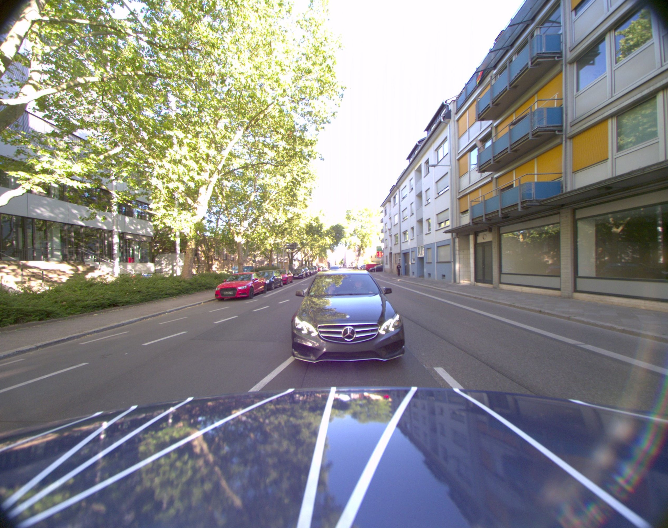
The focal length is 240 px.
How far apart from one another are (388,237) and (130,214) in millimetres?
34338

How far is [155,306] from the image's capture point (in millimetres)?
10812

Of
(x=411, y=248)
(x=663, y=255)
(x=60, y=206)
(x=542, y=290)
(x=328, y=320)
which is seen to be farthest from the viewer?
(x=411, y=248)

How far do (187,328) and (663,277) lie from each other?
2264 cm

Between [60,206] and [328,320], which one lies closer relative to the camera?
[328,320]

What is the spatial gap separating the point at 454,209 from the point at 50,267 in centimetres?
2621

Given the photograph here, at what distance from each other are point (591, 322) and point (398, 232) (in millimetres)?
28334

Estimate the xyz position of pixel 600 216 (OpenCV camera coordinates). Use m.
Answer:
(8.83, -1.57, 7.91)

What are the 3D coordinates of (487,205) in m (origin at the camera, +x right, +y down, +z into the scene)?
(7.39, -2.76, 11.44)

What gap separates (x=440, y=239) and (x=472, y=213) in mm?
7490

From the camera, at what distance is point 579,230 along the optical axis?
8696 mm

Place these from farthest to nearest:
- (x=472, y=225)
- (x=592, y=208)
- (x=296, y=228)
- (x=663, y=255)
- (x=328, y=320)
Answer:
(x=296, y=228), (x=663, y=255), (x=472, y=225), (x=592, y=208), (x=328, y=320)

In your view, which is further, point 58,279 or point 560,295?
point 58,279

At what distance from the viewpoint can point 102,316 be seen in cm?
872

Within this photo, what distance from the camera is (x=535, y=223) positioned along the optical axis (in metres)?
10.5

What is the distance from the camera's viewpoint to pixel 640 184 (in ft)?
20.6

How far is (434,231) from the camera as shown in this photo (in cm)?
2110

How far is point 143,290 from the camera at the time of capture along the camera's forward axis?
11158 mm

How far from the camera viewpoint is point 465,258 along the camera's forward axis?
662 inches

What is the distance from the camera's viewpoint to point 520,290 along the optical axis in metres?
11.4

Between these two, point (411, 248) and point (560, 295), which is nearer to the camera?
point (560, 295)

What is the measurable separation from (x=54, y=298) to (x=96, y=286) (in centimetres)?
167

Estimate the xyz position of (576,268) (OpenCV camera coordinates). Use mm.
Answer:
(8888, 162, 8703)
